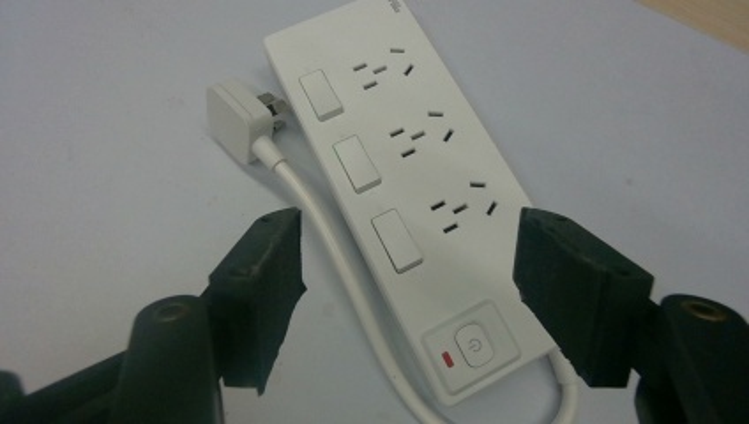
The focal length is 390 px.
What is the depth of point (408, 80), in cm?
20.9
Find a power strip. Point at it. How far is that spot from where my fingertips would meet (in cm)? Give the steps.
Where the fingertips would meet: pixel (404, 233), depth ≈ 11.2 cm
Power strip: pixel (430, 196), depth ≈ 19.1 cm
Forward = object depth - fingertip depth = 19.1 - 11.2 = 7.9 cm
Right of the fingertips ≈ 1.9 cm
Down from the fingertips ≈ -1.4 cm
Straight-line distance = sqrt(forward^2 + right^2 + down^2) = sqrt(7.9^2 + 1.9^2 + (-1.4)^2) = 8.2 cm
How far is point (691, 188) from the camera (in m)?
0.221
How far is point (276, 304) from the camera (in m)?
0.079
